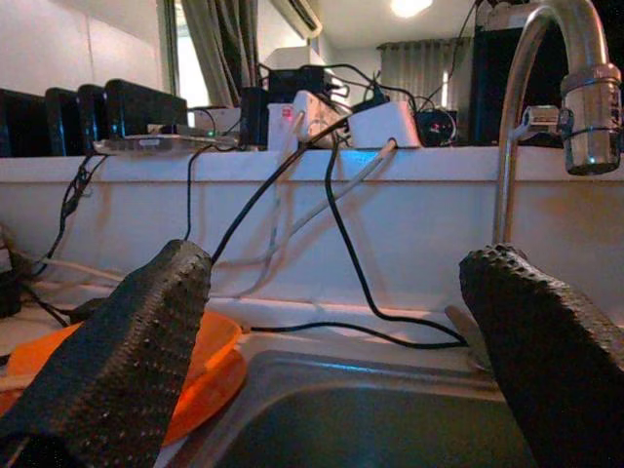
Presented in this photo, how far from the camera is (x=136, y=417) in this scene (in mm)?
62

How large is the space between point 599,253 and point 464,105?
25.7cm

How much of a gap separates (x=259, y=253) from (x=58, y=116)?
414 millimetres

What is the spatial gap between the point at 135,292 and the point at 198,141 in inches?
17.76

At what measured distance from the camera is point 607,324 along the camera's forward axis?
65mm

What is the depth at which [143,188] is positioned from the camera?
537 mm

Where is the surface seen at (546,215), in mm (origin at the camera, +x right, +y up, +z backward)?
(248, 17, -410)

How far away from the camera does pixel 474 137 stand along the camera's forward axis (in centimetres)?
50.6

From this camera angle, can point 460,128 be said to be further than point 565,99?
Yes

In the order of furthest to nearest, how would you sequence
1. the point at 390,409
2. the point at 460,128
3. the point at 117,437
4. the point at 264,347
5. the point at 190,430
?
the point at 460,128 → the point at 264,347 → the point at 390,409 → the point at 190,430 → the point at 117,437

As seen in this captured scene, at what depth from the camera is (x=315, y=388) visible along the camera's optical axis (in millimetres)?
408

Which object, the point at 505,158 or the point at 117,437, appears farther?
the point at 505,158

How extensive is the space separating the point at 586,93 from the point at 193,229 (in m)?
0.449

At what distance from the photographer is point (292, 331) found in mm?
512

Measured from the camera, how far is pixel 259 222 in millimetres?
498

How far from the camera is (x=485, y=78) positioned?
48.9cm

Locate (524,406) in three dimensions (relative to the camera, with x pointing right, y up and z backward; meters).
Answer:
(0.042, -0.035, -0.078)

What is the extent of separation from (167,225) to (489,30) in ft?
1.610

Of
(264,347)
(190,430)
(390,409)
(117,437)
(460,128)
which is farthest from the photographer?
(460,128)

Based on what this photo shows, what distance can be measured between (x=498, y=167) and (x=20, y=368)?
1.538 feet

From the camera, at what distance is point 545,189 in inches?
15.90

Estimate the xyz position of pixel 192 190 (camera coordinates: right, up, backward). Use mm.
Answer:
(-158, 55, -516)

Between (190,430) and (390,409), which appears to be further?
(390,409)
